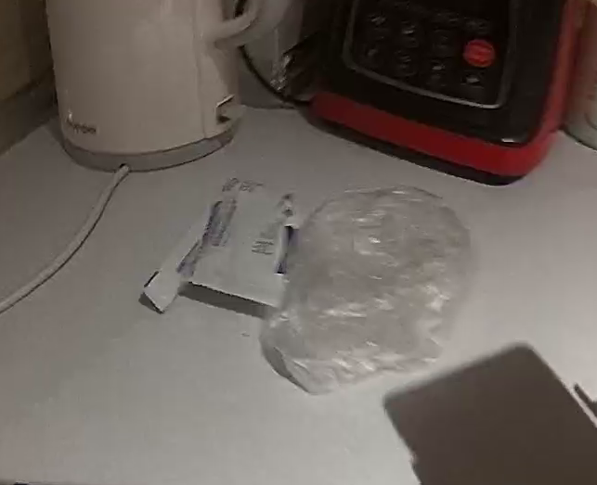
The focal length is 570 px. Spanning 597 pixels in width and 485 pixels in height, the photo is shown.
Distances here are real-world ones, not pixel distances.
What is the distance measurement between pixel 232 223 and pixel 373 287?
83 mm

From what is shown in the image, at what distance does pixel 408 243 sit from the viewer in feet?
1.002

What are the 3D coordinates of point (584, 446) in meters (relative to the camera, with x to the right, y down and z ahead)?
(0.147, 0.097, 0.249)

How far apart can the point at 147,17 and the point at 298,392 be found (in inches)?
10.24

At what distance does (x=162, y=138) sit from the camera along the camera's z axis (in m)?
0.406

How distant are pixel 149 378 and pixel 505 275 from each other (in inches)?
8.79

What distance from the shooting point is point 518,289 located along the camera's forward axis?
1.101 feet

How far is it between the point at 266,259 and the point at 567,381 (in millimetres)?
176

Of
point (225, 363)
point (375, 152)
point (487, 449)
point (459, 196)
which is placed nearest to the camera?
point (487, 449)

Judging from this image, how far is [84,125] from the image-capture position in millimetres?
402

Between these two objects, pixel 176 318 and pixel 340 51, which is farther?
pixel 340 51

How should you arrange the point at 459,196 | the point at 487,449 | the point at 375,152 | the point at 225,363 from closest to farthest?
the point at 487,449, the point at 225,363, the point at 459,196, the point at 375,152

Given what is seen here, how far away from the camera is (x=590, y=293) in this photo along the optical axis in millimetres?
338

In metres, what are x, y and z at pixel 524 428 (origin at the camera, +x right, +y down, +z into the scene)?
(0.114, 0.089, 0.257)

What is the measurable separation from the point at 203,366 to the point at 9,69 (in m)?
0.349

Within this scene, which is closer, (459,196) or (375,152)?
(459,196)

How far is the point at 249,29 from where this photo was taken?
35.4 centimetres

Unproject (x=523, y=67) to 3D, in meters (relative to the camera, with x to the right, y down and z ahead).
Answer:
(0.159, -0.130, 0.373)

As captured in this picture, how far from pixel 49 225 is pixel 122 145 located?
0.081 meters

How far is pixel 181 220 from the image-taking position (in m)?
0.371

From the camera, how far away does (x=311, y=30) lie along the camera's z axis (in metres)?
0.502

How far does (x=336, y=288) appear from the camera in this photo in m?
0.282
